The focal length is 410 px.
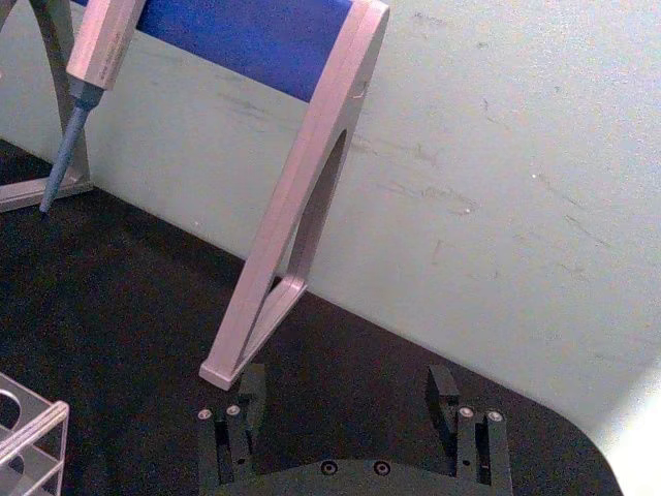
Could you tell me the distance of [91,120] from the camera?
0.467 metres

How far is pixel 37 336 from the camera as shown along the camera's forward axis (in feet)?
0.921

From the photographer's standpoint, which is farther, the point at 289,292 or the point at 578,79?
the point at 289,292

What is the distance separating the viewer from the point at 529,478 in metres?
0.325

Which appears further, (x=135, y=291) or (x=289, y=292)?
(x=289, y=292)

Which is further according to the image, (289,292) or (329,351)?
(289,292)

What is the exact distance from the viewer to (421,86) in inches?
14.15

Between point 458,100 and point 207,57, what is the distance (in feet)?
0.697

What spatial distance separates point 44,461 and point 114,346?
0.382 feet

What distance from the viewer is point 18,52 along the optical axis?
46.6 cm

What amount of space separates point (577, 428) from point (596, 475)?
0.176 feet

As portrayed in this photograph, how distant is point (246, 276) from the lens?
0.921 feet

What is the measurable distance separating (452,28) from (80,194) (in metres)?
0.426

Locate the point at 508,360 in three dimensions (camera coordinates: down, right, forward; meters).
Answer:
(0.116, 0.186, 0.418)

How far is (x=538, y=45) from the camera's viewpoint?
12.86 inches

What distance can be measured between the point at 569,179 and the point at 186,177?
38.6 cm

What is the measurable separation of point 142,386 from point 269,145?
0.256 meters

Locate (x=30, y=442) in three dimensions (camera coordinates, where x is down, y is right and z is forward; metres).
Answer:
(0.073, -0.112, 0.152)

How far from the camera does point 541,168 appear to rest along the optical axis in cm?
35.5

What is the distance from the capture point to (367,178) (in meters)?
0.400

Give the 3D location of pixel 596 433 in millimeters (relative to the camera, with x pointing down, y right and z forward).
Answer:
(191, 277, 416)
